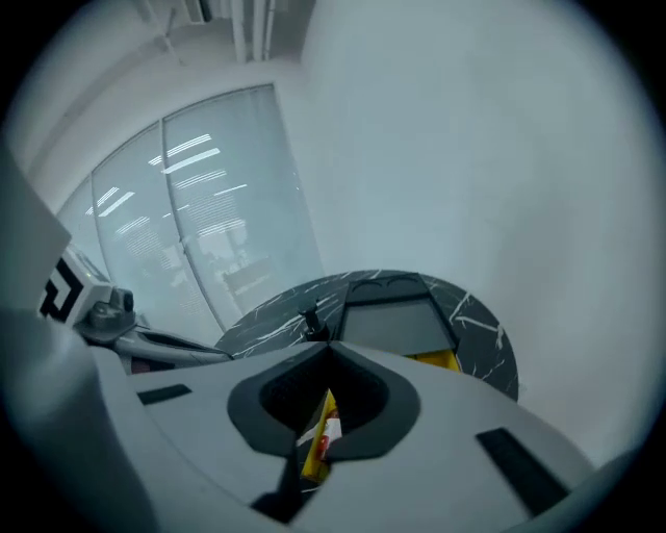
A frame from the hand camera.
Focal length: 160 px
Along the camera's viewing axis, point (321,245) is 1409 millimeters out.
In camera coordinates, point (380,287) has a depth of 394 millimeters.
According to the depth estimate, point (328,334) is 288 millimeters from the camera.
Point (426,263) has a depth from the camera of 600 millimeters.
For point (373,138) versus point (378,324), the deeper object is point (373,138).
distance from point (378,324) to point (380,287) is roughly 123 millimeters
